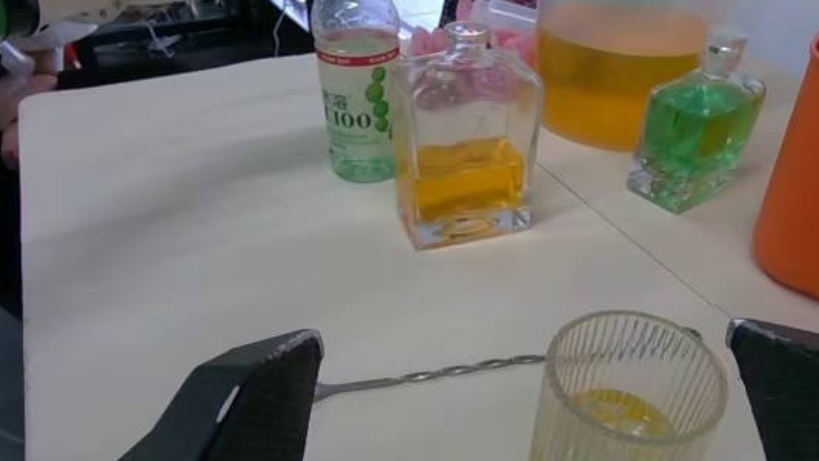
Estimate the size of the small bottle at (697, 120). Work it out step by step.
True span ≈ 13.6 cm
Edge pixels: (665, 207), (731, 33)
Apparent span = √((731 - 665)² + (207 - 33)²) = 186 px
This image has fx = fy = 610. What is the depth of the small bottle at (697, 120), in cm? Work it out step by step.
Distance = focal length · true span / apparent span = 610 · 13.6 / 186 = 44.6 cm
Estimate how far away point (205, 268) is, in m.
0.403
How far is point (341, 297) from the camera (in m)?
0.391
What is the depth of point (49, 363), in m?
0.335
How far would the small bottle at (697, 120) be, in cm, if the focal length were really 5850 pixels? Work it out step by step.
Distance = focal length · true span / apparent span = 5850 · 13.6 / 186 = 427.7 cm
